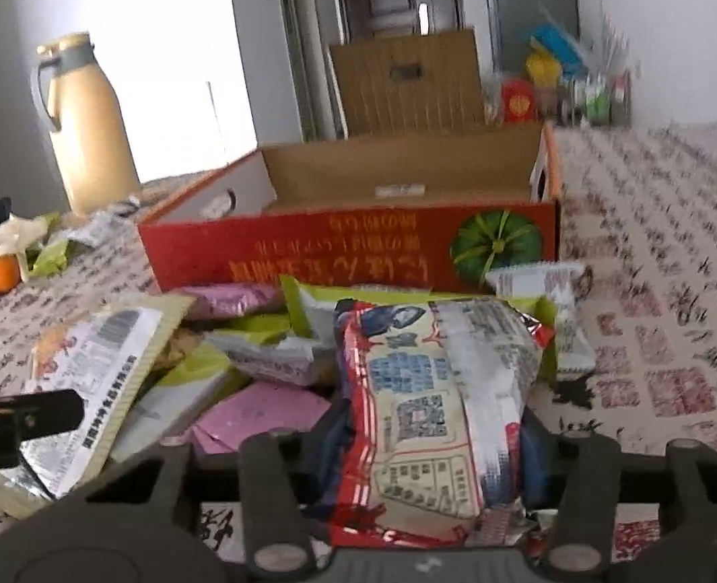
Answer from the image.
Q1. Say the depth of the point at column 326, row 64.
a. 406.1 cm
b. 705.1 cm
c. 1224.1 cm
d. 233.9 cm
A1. a.

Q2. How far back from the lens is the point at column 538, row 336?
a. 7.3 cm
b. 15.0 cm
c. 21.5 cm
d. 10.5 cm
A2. b.

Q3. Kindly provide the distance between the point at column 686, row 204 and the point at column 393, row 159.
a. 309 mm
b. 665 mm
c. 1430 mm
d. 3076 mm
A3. a.

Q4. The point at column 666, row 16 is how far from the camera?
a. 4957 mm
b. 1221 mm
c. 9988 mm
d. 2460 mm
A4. b.

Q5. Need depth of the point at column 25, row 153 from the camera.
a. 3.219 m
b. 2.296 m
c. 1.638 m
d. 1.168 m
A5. a.

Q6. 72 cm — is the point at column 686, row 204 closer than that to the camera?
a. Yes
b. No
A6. a.

